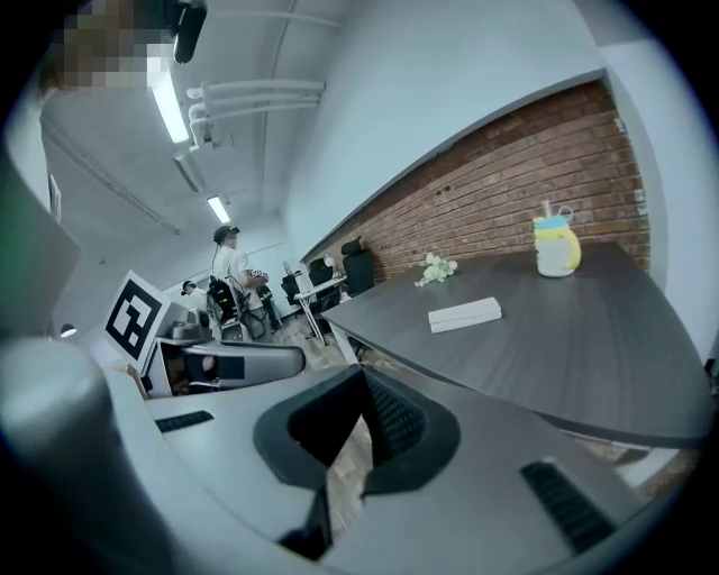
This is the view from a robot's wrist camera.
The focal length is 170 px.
Which one is more distant from the lens: the spot at pixel [422, 225] or the spot at pixel [297, 226]? Use a full sentence.
Between the spot at pixel [422, 225] and the spot at pixel [297, 226], the object deeper in the scene is the spot at pixel [297, 226].
In this picture, how far from the camera is the spot at pixel [291, 315]? Use a full sentence.
The z-distance from the camera to the spot at pixel [291, 315] is 4.47 m.
What's the camera depth reading for the spot at pixel [443, 230]? Use a full sentence.
By my estimate, the spot at pixel [443, 230] is 1.09 m from the camera.
Would the spot at pixel [390, 343] be farther from the viewpoint than the spot at pixel [454, 178]?
no
Camera distance of the spot at pixel [355, 142]? Use a full sentence.
The distance from the camera to the spot at pixel [355, 142] is 1.20 m.
Calculate the distance from the spot at pixel [454, 178] to the spot at pixel [443, 230]. Use a full sentence.
Measured point to point, the spot at pixel [454, 178] and the spot at pixel [443, 230] are 0.36 m apart.
